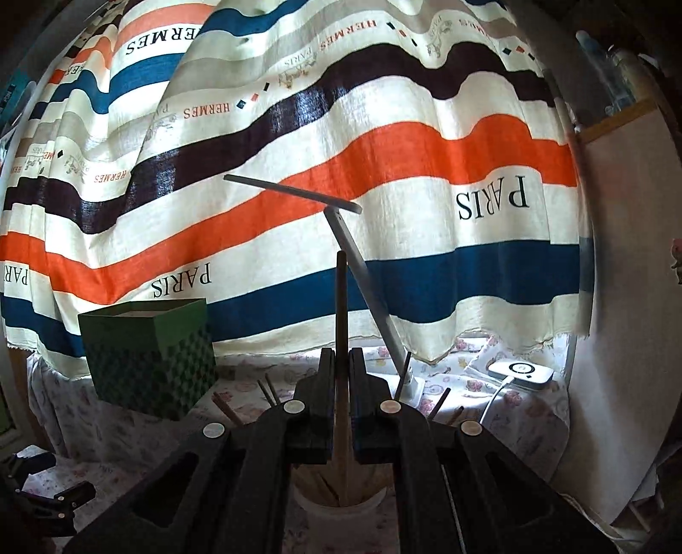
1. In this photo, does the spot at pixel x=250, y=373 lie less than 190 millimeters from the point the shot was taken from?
No
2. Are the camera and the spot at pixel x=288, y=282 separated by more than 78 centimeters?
No
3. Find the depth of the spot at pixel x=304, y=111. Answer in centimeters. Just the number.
30.5
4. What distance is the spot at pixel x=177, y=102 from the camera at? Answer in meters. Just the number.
0.251
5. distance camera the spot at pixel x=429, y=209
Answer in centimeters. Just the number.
23.7
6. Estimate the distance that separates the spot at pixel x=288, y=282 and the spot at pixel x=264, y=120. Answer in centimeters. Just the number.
25.6
